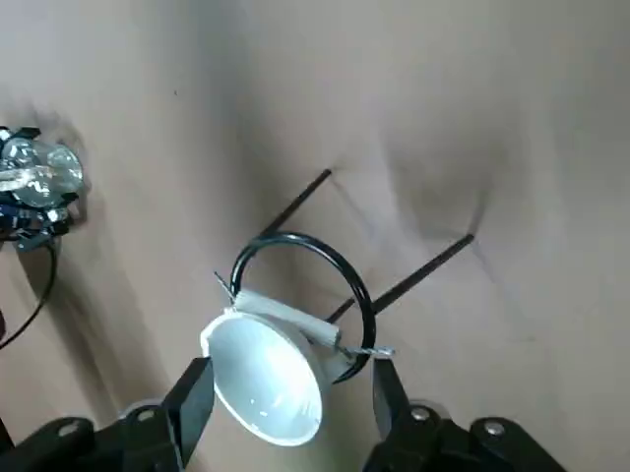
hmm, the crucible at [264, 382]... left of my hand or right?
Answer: left
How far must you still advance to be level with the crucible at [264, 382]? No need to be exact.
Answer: approx. 2 cm
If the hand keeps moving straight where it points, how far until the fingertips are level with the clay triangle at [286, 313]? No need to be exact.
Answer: approx. 3 cm
